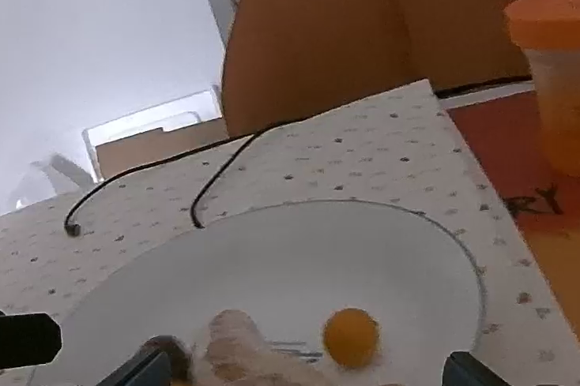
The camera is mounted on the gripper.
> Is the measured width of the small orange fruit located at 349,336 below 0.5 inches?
nope
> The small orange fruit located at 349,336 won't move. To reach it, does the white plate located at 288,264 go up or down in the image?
down
